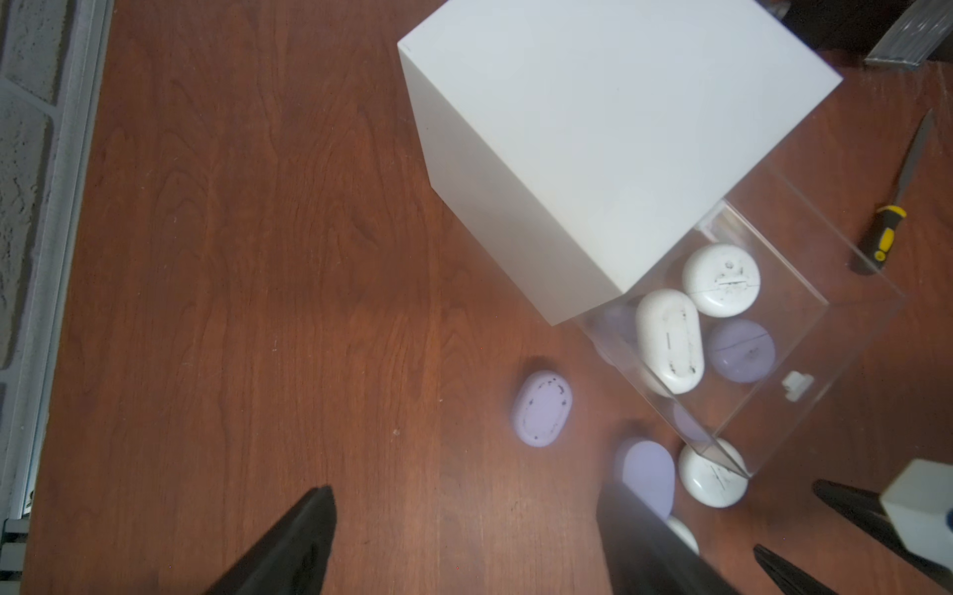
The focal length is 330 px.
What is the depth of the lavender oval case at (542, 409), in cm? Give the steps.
Actual size ≈ 4.1 cm
Edge pixels: (516, 399), (566, 418)
Size in the image = √((566 - 516)² + (418 - 399)²) = 53 px
Distance from the camera = focal length · actual size / size in the image = 330 · 4.1 / 53 = 25.5 cm
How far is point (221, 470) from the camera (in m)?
0.285
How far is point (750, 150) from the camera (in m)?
0.169
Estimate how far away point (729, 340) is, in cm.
28.8
